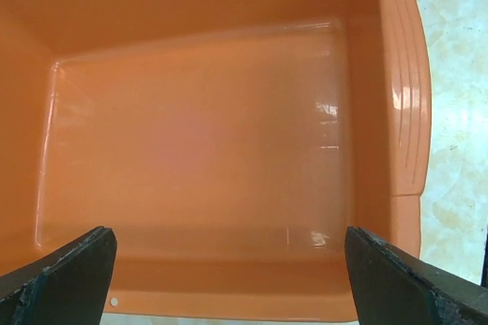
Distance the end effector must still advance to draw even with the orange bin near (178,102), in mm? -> around 239 millimetres
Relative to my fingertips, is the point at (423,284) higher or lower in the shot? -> lower
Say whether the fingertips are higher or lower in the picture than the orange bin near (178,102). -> lower
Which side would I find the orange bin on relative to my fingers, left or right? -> left
